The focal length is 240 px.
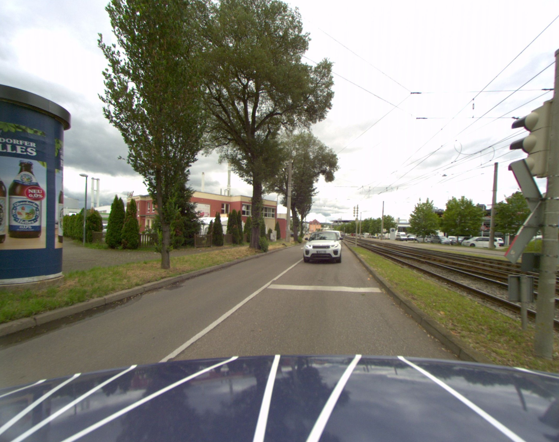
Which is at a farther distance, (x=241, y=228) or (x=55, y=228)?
(x=241, y=228)

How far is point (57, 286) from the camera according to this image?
18.1ft

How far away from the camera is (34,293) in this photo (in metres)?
4.97

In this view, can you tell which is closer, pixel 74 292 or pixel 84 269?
pixel 74 292

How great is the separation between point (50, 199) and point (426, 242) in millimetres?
55905

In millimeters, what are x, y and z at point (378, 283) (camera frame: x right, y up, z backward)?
(2956, -1874, -7061)

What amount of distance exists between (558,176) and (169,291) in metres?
8.17

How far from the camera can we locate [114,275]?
23.7ft

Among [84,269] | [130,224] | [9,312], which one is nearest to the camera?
[9,312]

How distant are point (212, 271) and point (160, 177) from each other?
413cm

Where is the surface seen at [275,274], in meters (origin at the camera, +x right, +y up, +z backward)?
(-0.15, -2.16, -9.52)

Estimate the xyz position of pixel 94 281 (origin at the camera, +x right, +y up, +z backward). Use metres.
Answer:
(-5.21, -1.69, -6.63)

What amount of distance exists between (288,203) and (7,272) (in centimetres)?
2691

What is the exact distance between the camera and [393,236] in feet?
231

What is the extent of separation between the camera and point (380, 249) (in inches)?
862

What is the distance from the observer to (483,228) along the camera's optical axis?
1239 inches

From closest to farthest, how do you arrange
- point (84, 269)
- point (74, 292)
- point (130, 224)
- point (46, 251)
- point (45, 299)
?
1. point (45, 299)
2. point (46, 251)
3. point (74, 292)
4. point (84, 269)
5. point (130, 224)

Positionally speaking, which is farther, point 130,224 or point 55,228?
point 130,224

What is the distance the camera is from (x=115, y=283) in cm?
659

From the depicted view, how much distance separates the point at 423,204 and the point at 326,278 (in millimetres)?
53498

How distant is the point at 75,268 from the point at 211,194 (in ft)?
94.1

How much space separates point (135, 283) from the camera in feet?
22.0

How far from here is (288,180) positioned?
32063mm
